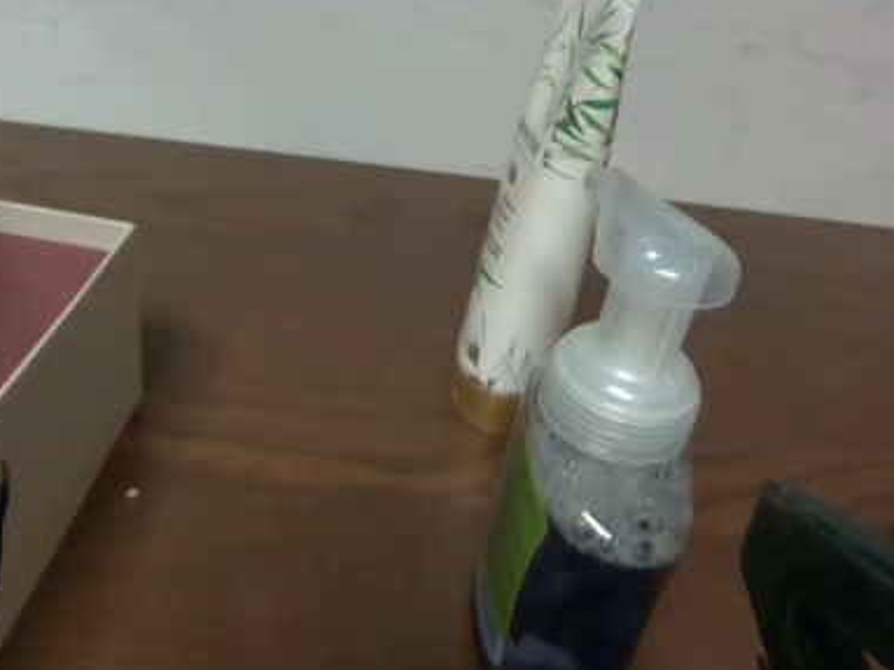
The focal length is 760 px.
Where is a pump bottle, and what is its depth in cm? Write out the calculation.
Position in the image: (591, 521)
Edge pixels: (521, 416), (686, 458)
Size in pixels = √((686 - 521)² + (458 - 416)²) = 170 px
True size ≈ 4.5 cm
Depth = focal length · true size / size in pixels = 760 · 4.5 / 170 = 20.1 cm
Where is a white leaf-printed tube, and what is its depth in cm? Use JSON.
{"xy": [533, 253], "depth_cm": 30.8}
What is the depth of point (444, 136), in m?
0.596
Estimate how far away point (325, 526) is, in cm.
30.2
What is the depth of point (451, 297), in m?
0.457
